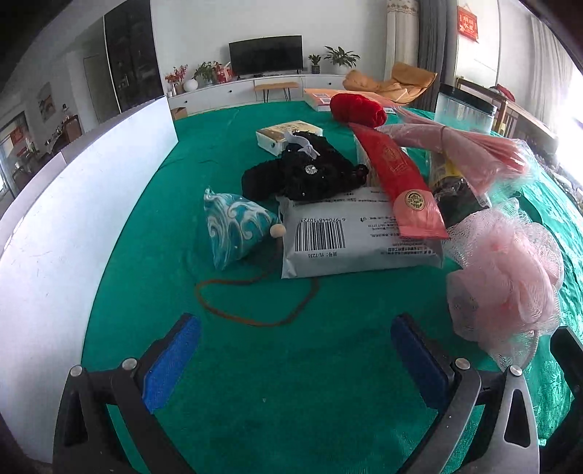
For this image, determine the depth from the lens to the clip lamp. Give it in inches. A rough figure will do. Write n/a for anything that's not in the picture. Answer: n/a
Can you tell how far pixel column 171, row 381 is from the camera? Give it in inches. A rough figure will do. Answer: approx. 3 inches
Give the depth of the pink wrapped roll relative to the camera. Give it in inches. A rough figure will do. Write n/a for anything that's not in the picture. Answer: approx. 5 inches
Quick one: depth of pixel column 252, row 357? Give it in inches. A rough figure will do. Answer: approx. 4 inches
